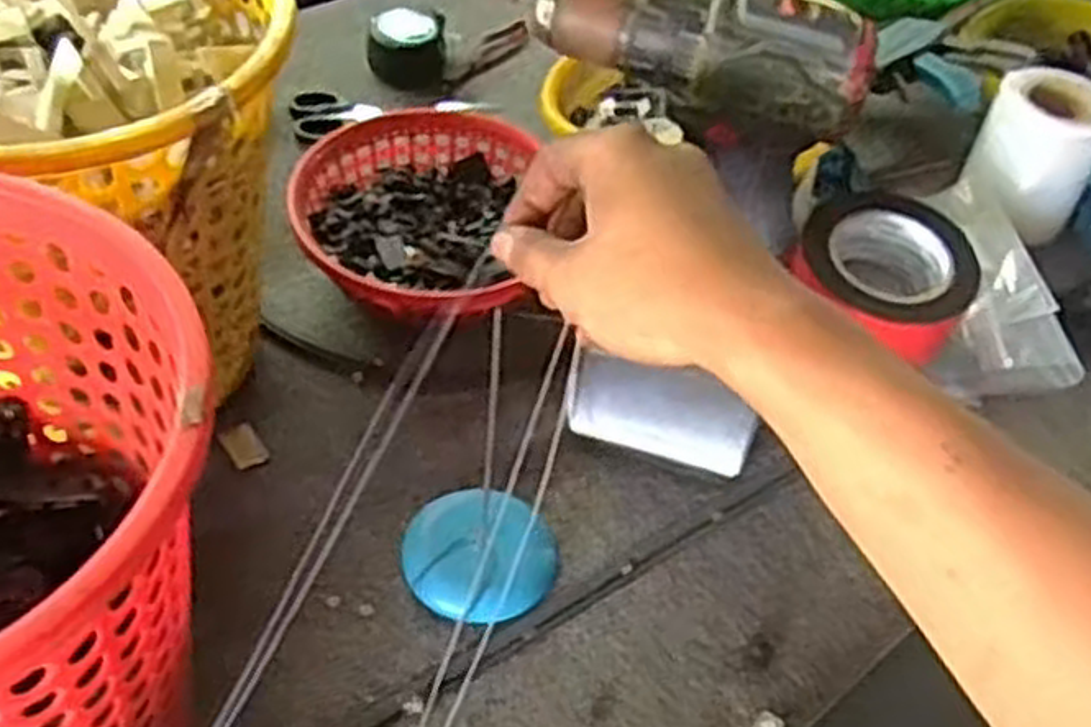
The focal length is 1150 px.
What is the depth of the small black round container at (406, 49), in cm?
96.9
